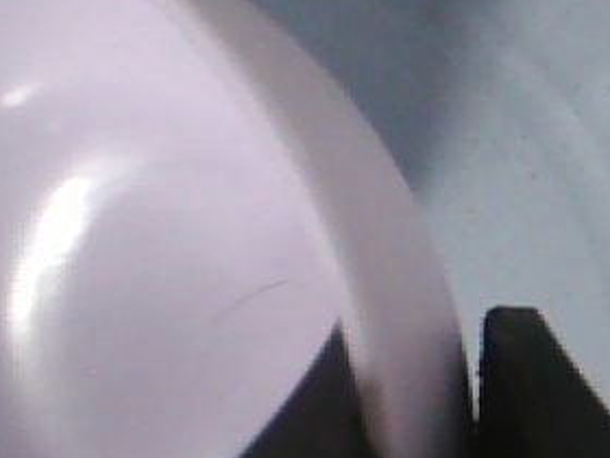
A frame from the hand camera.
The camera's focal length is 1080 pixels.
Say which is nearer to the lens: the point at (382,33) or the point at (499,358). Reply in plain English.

Comparing the point at (382,33) and the point at (499,358), the smaller distance from the camera belongs to the point at (499,358).

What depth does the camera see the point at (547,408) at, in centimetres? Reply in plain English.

From the lens, the point at (547,408) is about 9.3 centimeters away.

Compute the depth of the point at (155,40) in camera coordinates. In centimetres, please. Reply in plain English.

Seen from the camera, the point at (155,40) lies at a depth of 14.0 centimeters.

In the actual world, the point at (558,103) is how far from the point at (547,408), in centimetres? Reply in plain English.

The segment joining the point at (558,103) and the point at (547,408) has a length of 6.9 centimeters.

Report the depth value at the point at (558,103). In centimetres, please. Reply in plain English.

The estimated depth of the point at (558,103) from the camera is 15.2 centimeters.

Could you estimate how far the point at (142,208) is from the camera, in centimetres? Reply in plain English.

The estimated depth of the point at (142,208) from the camera is 16.2 centimeters.

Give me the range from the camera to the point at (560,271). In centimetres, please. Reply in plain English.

The point at (560,271) is at a depth of 16.0 centimeters.

